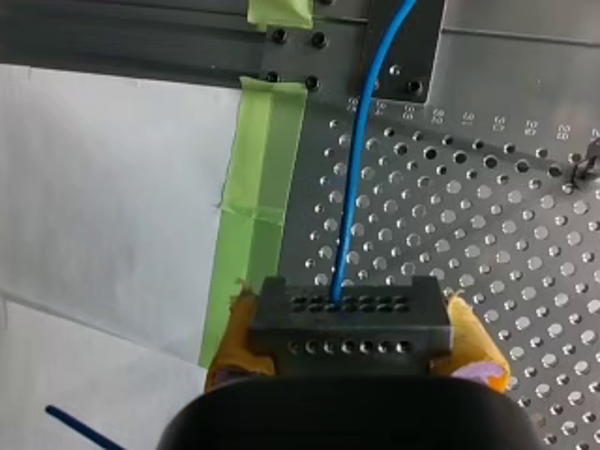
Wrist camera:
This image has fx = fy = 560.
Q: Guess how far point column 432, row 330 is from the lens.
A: 112 mm.
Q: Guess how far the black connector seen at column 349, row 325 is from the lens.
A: 115 mm.
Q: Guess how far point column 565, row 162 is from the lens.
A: 351 mm.
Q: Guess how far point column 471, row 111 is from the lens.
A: 370 mm.
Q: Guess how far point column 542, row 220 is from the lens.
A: 355 mm.
